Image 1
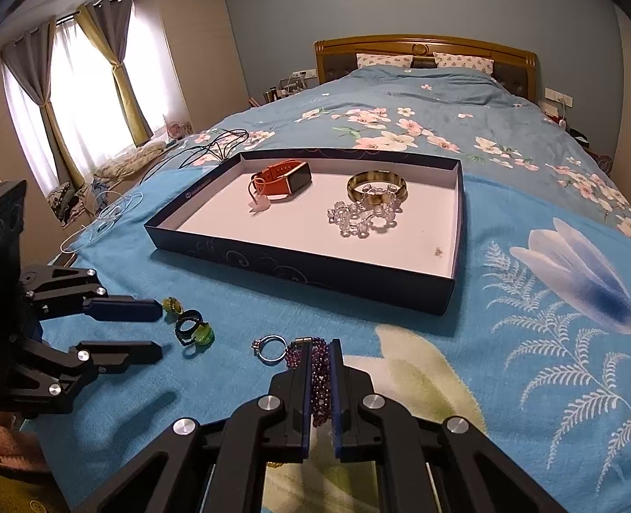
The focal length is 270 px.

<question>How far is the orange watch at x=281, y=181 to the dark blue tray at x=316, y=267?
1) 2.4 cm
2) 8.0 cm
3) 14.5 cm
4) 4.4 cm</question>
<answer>3)</answer>
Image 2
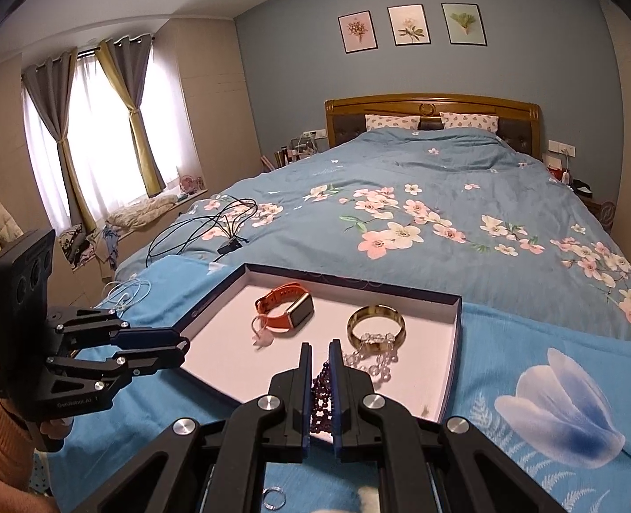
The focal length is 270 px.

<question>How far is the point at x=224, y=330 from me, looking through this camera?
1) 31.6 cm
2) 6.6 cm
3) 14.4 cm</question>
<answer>1)</answer>
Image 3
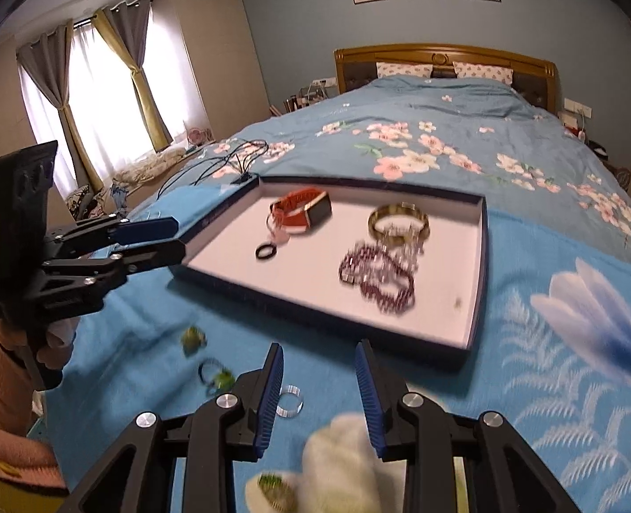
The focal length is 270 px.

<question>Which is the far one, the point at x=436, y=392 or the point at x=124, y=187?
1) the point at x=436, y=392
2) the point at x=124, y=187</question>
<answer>2)</answer>
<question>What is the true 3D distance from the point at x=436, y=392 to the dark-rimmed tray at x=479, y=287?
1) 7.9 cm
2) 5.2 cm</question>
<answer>1)</answer>
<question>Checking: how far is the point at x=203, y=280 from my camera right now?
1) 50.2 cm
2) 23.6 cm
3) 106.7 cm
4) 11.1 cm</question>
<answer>2)</answer>
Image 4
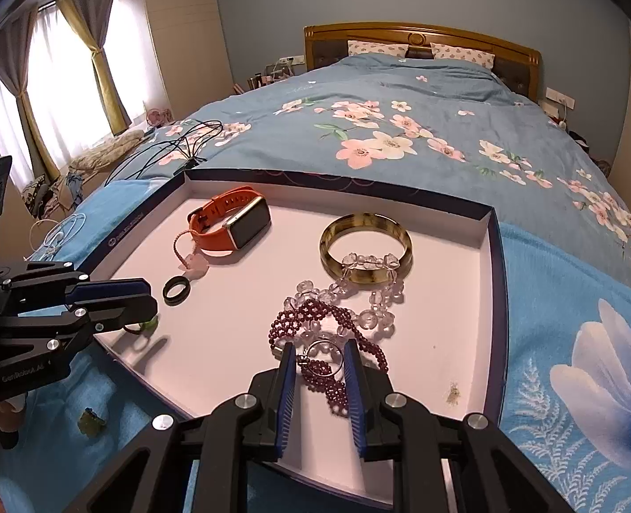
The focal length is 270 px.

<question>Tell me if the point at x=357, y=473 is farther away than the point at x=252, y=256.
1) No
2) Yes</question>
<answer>1)</answer>
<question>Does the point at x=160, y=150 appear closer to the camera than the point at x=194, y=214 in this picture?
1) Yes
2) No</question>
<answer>2)</answer>
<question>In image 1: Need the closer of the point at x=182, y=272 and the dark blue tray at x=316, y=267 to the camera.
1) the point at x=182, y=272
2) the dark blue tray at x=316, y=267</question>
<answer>2)</answer>
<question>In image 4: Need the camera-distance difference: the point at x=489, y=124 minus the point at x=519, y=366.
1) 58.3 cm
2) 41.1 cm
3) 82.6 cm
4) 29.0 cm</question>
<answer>1)</answer>
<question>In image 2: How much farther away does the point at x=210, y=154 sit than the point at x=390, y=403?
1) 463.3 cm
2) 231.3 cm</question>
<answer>2)</answer>
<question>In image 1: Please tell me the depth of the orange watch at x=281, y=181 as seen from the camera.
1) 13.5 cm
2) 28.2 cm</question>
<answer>2)</answer>
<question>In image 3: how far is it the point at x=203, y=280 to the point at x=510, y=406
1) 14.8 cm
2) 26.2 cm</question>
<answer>2)</answer>
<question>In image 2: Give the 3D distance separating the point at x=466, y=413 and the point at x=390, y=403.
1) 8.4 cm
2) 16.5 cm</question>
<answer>2)</answer>
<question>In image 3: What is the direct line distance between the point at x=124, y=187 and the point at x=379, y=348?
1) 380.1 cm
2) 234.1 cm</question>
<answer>2)</answer>
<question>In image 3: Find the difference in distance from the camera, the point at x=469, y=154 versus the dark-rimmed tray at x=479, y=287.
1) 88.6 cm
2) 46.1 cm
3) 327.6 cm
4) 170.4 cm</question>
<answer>2)</answer>
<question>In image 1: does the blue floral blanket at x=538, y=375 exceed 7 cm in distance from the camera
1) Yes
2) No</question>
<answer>1)</answer>
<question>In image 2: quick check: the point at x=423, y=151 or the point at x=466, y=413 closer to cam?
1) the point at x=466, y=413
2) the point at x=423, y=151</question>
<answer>1)</answer>
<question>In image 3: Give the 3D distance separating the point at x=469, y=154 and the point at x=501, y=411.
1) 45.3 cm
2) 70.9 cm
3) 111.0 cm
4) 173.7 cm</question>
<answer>2)</answer>
